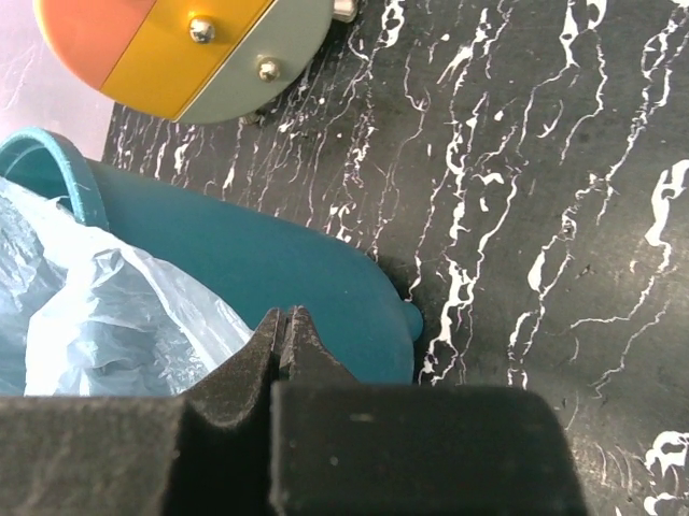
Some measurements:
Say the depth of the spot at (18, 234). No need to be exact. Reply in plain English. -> The camera is 0.27 m from the spot at (18, 234).
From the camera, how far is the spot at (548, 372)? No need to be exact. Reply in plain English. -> Looks like 0.32 m.
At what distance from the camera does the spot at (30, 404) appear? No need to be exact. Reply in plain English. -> 0.03 m from the camera.
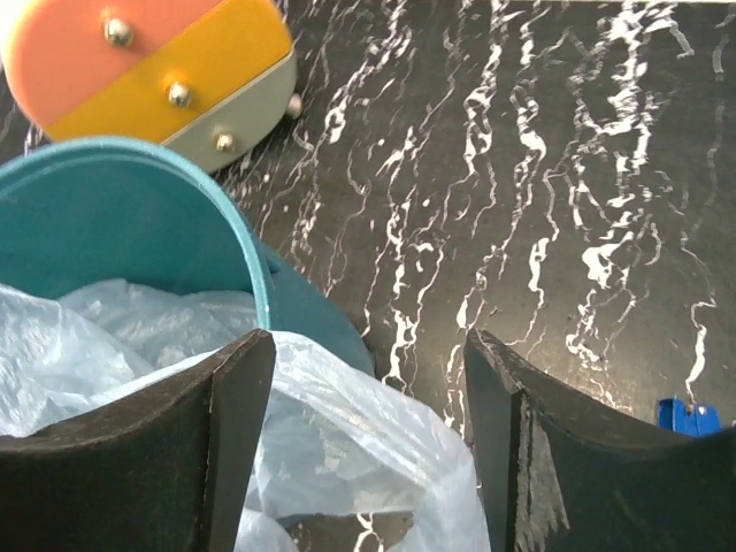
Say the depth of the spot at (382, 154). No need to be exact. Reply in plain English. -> The camera is 0.54 m from the spot at (382, 154).
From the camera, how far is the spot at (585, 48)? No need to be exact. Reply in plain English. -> Looks like 0.50 m.
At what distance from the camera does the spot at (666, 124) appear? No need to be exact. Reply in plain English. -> 0.46 m from the camera.
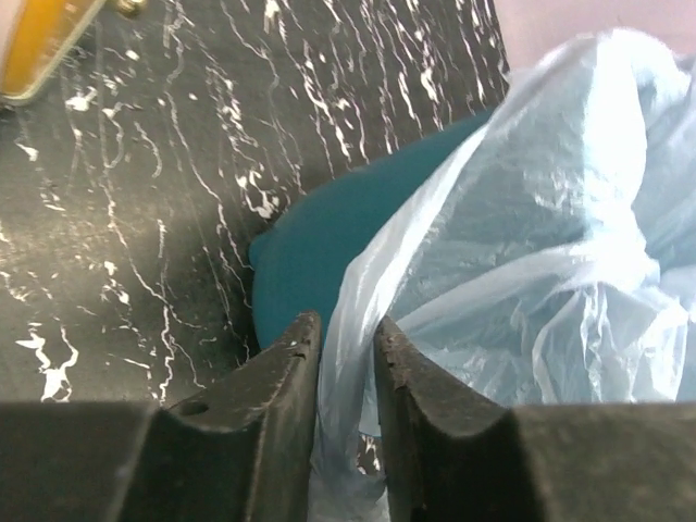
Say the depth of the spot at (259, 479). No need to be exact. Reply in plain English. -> The camera is 0.06 m from the spot at (259, 479).
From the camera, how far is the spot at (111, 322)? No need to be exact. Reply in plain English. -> Looks like 0.31 m.
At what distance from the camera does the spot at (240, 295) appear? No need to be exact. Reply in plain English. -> 0.37 m from the camera.
